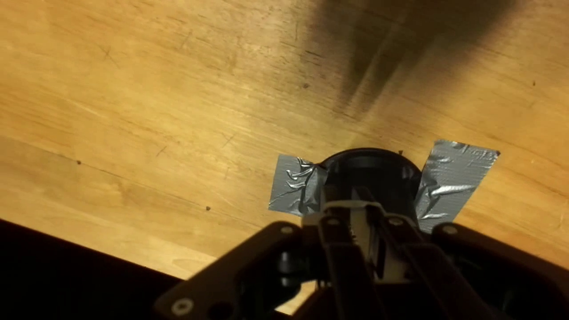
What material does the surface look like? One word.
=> Wood
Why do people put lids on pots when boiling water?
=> A lid traps heat so the water boils faster.
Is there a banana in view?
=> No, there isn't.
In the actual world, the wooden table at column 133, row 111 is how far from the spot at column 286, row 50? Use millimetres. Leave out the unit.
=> 140
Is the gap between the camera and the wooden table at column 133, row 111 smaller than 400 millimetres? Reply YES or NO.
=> YES
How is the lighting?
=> Warm and rather dim.
